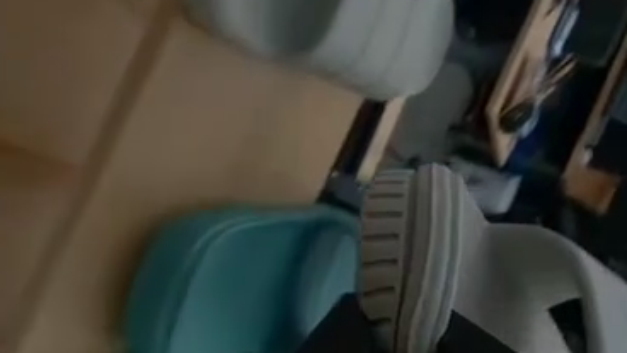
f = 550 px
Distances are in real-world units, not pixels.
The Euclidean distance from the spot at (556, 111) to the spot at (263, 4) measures 464.1 cm.
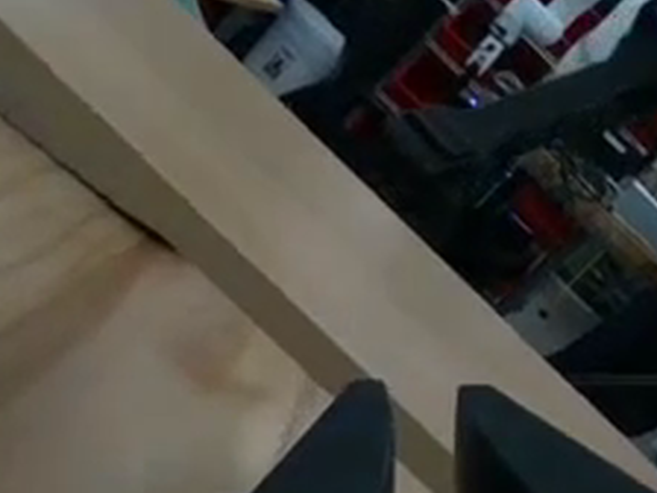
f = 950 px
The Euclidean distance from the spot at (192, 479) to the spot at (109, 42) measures 21.1 cm.
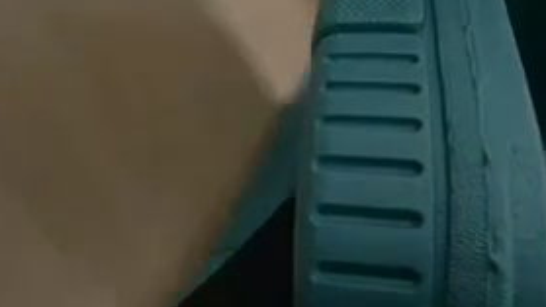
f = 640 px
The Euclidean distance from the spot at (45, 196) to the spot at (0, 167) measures 1.7 cm.
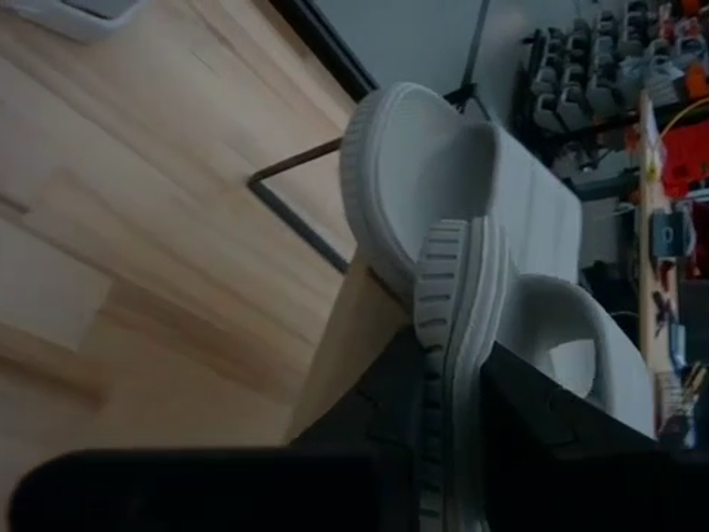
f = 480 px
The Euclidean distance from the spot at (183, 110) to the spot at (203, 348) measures 15.8 cm.
